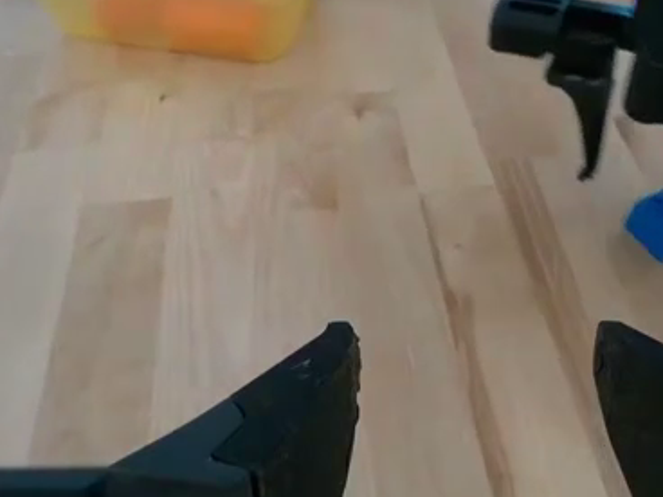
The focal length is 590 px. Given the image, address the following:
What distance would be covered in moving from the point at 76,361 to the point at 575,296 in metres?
0.241

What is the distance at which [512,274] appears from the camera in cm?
29.5

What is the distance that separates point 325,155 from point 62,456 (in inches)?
8.08

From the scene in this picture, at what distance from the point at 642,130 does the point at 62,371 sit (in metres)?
0.357

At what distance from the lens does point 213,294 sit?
11.90 inches

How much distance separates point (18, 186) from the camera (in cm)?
36.0

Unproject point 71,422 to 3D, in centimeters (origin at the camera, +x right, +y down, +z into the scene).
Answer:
(-10.9, 7.4, 26.7)

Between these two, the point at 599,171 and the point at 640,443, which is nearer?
the point at 640,443

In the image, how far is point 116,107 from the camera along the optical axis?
40.0 cm

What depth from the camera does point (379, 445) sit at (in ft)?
0.808

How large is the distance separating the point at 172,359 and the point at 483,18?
341 millimetres

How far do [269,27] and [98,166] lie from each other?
0.142 meters

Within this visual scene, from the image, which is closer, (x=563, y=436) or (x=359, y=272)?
(x=563, y=436)

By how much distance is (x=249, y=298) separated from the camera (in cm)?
30.0

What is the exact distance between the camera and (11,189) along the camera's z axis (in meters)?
0.359

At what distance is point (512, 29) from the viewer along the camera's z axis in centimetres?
25.9

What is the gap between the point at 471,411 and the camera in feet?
0.826

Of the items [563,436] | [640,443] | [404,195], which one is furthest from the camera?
[404,195]

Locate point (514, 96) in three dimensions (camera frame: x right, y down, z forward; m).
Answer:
(0.125, -0.104, 0.385)

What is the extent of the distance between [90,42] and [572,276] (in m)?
0.372

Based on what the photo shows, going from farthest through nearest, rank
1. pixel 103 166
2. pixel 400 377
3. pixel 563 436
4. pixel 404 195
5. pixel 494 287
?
pixel 103 166 > pixel 404 195 > pixel 494 287 > pixel 400 377 > pixel 563 436

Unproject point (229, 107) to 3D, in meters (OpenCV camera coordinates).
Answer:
(-0.064, -0.092, 0.394)

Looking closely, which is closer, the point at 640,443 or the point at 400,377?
the point at 640,443
